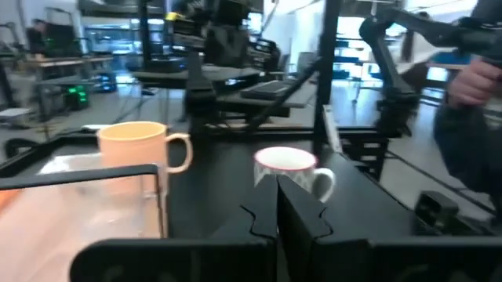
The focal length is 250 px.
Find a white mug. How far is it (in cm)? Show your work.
Pixel: (285, 160)
Edges: (255, 161), (334, 181)
Size in pixels = √((334 − 255)² + (181 − 161)²) = 81 px
Real size ≈ 11.2 cm
Distance = focal length × real size ÷ size in pixels = 250 × 11.2 ÷ 81 = 34.6 cm
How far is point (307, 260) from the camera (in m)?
0.06
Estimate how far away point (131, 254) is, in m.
0.04
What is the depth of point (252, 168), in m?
0.57
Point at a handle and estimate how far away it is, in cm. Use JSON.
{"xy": [171, 171], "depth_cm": 39.6}
